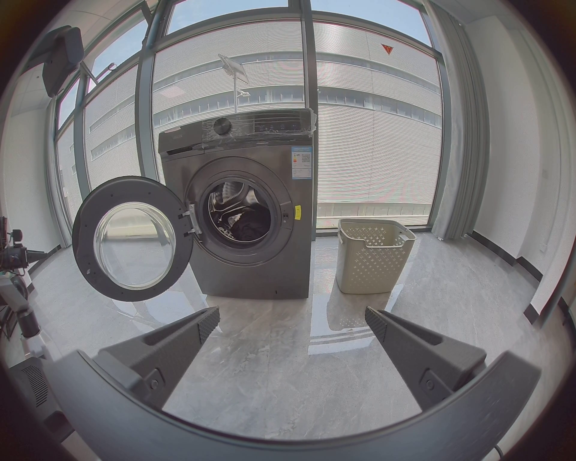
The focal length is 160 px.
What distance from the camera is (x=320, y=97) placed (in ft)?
3.06

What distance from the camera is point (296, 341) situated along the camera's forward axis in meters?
0.57

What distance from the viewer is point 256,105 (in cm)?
101.0

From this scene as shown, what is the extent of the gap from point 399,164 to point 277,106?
1179 millimetres

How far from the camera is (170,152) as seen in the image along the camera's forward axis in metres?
0.46

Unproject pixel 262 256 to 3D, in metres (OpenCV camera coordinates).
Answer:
(-0.112, 0.114, 0.656)

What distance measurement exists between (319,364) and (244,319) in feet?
1.30

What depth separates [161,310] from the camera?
653 millimetres

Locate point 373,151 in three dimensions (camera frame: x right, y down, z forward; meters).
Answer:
(0.723, -0.667, 1.139)

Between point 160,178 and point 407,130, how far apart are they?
2.36 metres

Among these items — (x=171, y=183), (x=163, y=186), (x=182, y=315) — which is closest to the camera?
(x=163, y=186)

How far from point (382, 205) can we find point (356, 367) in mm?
1371

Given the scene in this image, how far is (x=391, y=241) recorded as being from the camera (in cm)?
84.1

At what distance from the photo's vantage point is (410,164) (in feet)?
3.88

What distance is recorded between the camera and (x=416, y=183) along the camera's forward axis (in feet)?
4.17

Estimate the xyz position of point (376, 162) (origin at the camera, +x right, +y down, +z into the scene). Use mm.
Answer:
(766, -589, 1182)

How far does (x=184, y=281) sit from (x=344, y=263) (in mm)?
995

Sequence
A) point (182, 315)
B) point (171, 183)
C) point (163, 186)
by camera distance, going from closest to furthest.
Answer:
1. point (163, 186)
2. point (171, 183)
3. point (182, 315)

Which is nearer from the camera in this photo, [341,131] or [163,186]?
[163,186]

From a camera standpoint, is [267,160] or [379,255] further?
[379,255]

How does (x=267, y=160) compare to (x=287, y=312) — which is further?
(x=287, y=312)

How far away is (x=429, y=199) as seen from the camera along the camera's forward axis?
135.2 centimetres

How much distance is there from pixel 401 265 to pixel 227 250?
2.760 ft
